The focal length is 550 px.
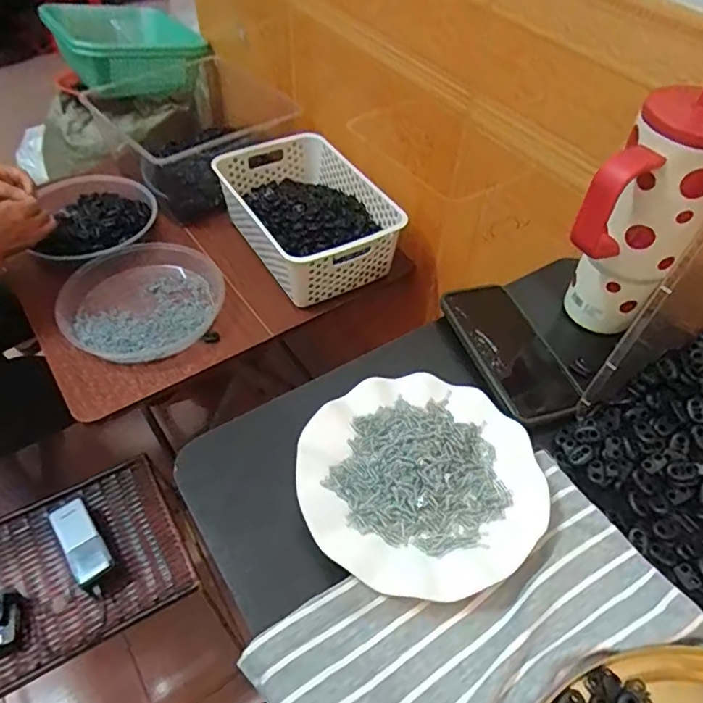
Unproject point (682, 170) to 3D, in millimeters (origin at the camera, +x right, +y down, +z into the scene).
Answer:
(250, -137, 416)

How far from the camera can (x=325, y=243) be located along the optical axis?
0.87 m

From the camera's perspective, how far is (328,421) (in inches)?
17.85

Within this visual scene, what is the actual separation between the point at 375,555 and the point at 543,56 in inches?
20.90

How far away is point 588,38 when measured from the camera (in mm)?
536

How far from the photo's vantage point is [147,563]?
817mm

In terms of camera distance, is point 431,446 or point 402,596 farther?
point 431,446

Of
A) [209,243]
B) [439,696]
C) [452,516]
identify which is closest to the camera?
[439,696]

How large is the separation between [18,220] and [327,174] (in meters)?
0.51

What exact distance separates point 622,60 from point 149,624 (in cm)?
114.1

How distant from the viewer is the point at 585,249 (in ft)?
1.52

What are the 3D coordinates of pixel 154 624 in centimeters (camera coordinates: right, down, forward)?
(-37.3, 51.6, 104.0)

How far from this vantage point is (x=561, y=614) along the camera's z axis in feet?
1.25

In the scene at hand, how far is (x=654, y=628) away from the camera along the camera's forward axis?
36.5 cm

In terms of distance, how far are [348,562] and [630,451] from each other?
0.795ft

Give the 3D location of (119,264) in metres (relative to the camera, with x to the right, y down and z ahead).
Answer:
(-0.378, -0.142, 0.896)

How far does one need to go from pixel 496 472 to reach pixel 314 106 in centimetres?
81.5

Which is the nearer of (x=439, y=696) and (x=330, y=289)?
(x=439, y=696)

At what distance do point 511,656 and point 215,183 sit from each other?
91.5cm

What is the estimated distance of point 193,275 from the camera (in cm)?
90.4

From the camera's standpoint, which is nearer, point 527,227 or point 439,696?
point 439,696

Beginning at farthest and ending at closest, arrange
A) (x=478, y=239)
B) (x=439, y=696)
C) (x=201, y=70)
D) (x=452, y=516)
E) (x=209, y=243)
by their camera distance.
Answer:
1. (x=201, y=70)
2. (x=209, y=243)
3. (x=478, y=239)
4. (x=452, y=516)
5. (x=439, y=696)

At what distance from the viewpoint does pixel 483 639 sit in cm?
36.9
